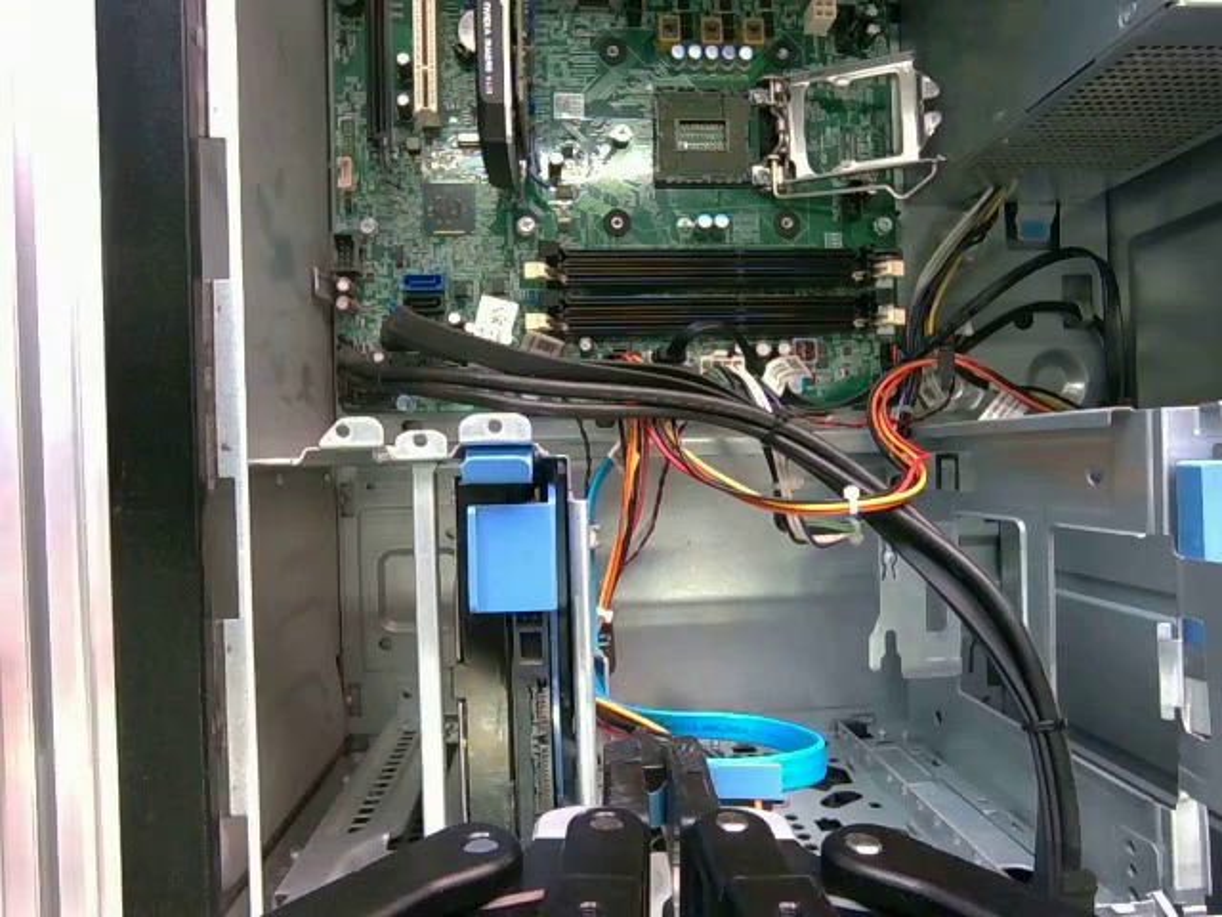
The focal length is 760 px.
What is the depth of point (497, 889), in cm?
10.0
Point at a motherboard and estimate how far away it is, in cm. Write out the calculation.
Position in the image: (625, 228)
Endpoints: (333, 201), (894, 201)
Size in pixels = 894 - 333 = 561 px
Real size ≈ 24.3 cm
Depth = focal length · real size / size in pixels = 760 · 24.3 / 561 = 32.9 cm
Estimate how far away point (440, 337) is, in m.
0.253
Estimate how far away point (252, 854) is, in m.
0.168
